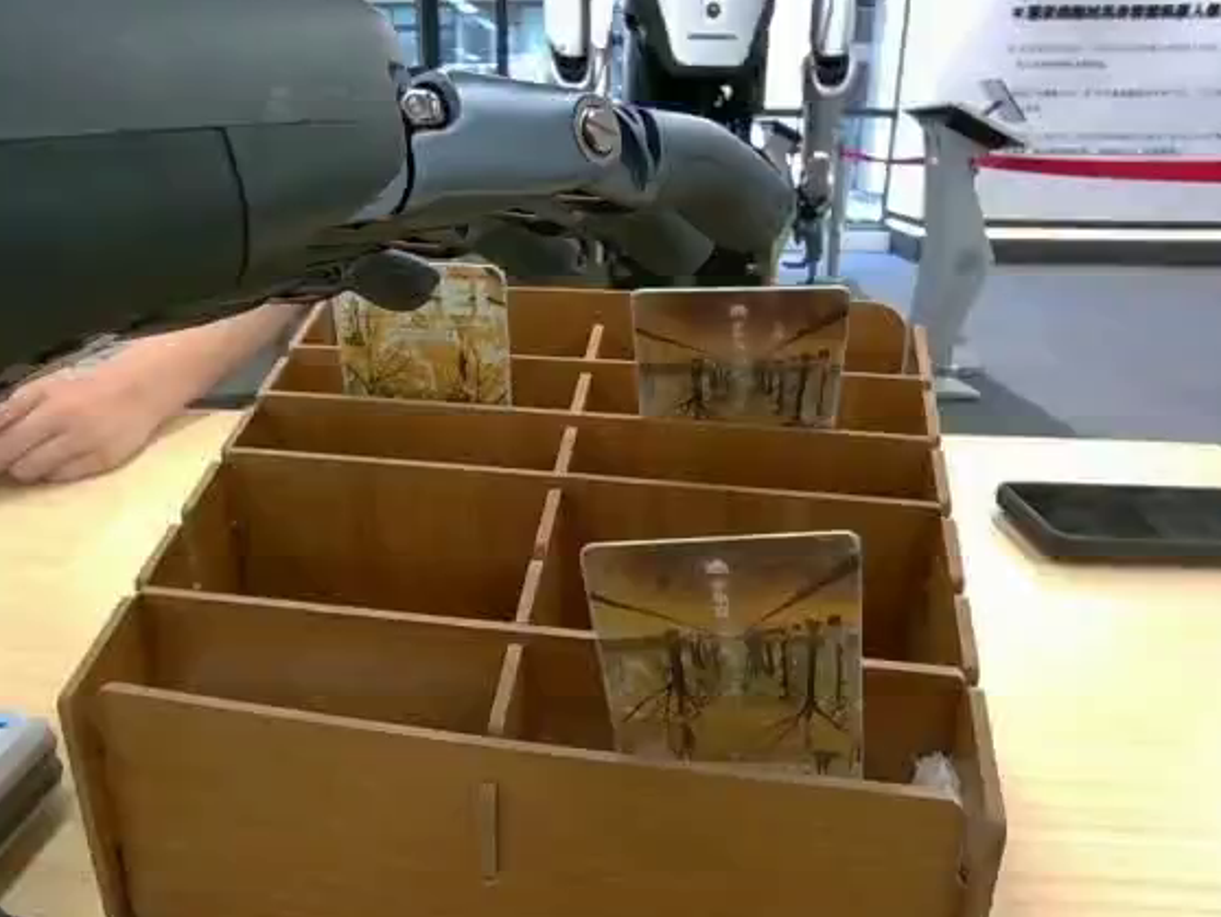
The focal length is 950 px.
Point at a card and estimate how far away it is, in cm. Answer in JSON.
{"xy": [723, 611], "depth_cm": 18.4}
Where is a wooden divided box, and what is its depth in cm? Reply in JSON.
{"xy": [368, 808], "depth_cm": 20.3}
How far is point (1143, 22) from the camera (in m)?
5.251
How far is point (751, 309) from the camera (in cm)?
23.4
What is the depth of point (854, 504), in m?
0.230
